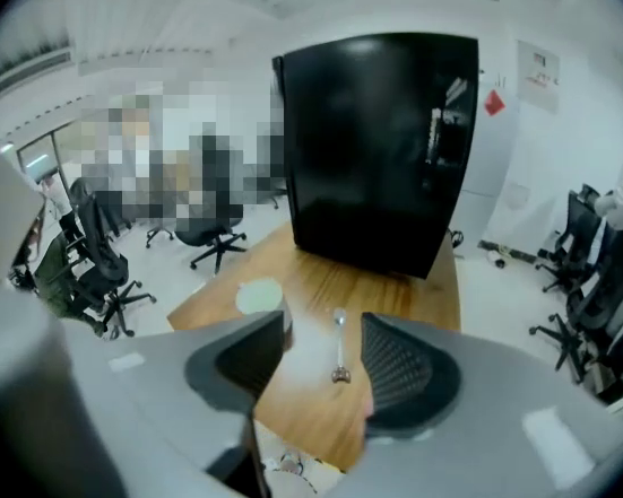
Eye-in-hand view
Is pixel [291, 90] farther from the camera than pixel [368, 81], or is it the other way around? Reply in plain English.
Pixel [291, 90] lies farther out.
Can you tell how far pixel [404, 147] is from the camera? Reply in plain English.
Around 0.229 m.
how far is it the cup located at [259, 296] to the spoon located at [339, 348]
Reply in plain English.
Just about 0.175 m.
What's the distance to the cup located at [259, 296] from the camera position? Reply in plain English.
It's about 0.291 m away.
